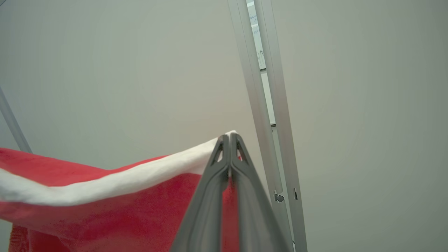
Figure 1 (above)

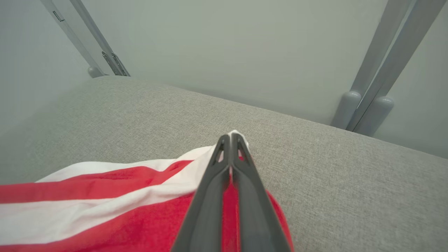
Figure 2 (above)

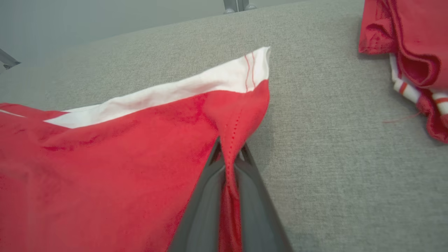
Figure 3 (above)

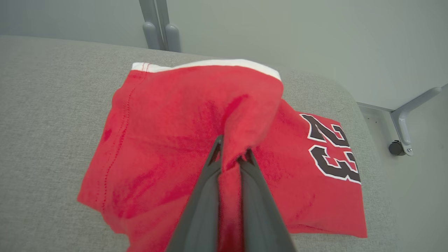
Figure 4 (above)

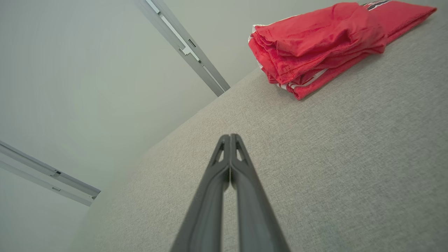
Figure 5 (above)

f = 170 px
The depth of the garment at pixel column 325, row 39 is 21.7cm.
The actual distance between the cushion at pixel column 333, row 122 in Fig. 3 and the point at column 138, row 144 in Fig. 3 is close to 16.1cm.
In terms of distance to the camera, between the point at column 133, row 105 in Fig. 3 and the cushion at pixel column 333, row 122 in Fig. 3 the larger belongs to the point at column 133, row 105 in Fig. 3.
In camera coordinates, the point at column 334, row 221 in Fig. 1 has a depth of 44.6cm.
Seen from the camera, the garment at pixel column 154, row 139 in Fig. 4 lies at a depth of 14.4cm.
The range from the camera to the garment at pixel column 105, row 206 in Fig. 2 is 13.1cm.
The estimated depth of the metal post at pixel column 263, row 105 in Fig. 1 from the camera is 40.5cm.
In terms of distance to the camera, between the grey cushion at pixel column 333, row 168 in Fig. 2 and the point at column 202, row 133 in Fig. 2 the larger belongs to the point at column 202, row 133 in Fig. 2.
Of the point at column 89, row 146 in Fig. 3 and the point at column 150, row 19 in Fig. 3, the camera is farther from the point at column 150, row 19 in Fig. 3.
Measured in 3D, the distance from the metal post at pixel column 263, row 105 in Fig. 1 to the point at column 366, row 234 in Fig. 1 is 43.5cm.
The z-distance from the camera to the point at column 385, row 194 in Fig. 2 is 14.6cm.
